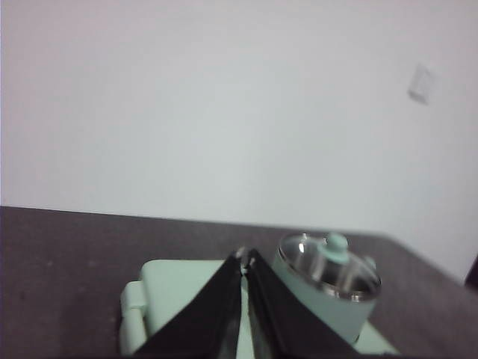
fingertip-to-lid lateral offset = Right by 0.11m
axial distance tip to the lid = 0.32m
